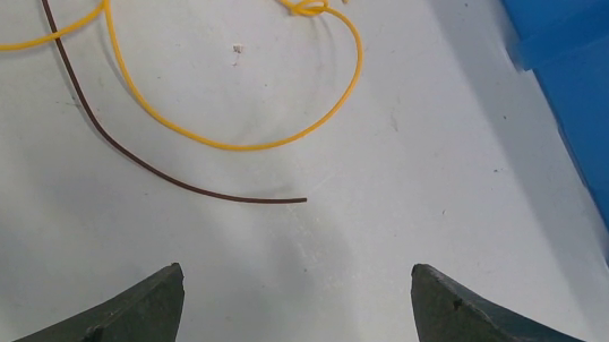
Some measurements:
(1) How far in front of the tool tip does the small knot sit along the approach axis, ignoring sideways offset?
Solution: Counting only the direction the gripper points, the small knot is ahead of the jaw tips by 12.6 centimeters.
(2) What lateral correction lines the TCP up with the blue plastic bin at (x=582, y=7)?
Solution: To line the gripper up with the blue plastic bin, it needs to move 13.0 centimeters right.
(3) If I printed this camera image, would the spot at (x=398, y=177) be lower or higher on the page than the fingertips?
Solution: In the camera image, the spot at (x=398, y=177) appears higher than the fingertips.
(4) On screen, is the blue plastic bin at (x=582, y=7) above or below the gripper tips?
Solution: In the photo, the blue plastic bin at (x=582, y=7) is above the gripper tips.
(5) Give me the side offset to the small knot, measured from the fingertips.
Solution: The left-right offset of the small knot with respect to the end effector is 0.8 centimeters right.
